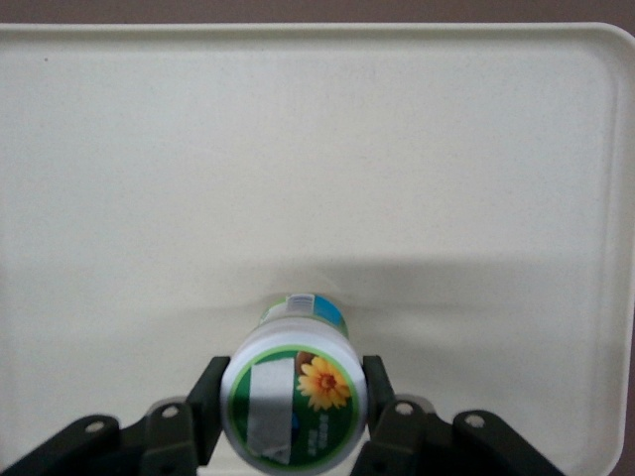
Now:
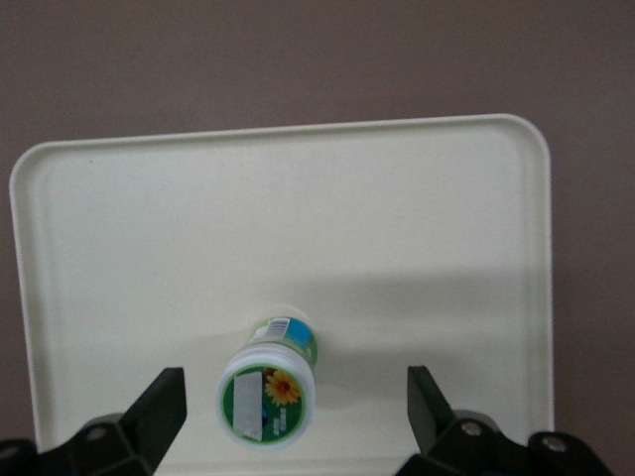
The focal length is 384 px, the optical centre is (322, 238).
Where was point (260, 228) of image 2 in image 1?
[271, 162]
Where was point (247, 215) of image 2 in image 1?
[255, 144]
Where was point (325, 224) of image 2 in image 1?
[357, 161]
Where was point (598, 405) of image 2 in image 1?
out of view
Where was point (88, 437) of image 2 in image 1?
on the gripper
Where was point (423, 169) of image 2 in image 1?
[486, 95]
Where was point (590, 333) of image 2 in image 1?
out of view
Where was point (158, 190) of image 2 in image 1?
[137, 105]
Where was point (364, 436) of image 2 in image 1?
hidden
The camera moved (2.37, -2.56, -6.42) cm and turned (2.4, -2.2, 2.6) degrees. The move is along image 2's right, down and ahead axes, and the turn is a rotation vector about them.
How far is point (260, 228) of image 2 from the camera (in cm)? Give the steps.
In image 1: (271, 162)
Lens distortion: small
With the camera's turn undone = (271, 162) rotated by (-2.4, 2.2, -2.6) degrees = (283, 181)
Parallax in y = 181 - 228 = -47 px
Pixels from centre = 181 - 238 = -57 px
Depth = (focal length * move down - pixels from centre * move ahead) / parallax = (384 * (-2.56) - (-57) * (-6.42)) / (-47) = (-983.04 - 365.94) / (-47) = -1348.98 / (-47) = 28.7 cm
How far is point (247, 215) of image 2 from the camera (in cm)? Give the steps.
In image 1: (255, 144)
Lens distortion: small
With the camera's turn undone = (255, 144) rotated by (-2.4, 2.2, -2.6) degrees = (267, 164)
Parallax in y = 164 - 215 = -51 px
Pixels from centre = 164 - 238 = -74 px
Depth = (focal length * move down - pixels from centre * move ahead) / parallax = (384 * (-2.56) - (-74) * (-6.42)) / (-51) = (-983.04 - 475.08) / (-51) = -1458.12 / (-51) = 28.6 cm
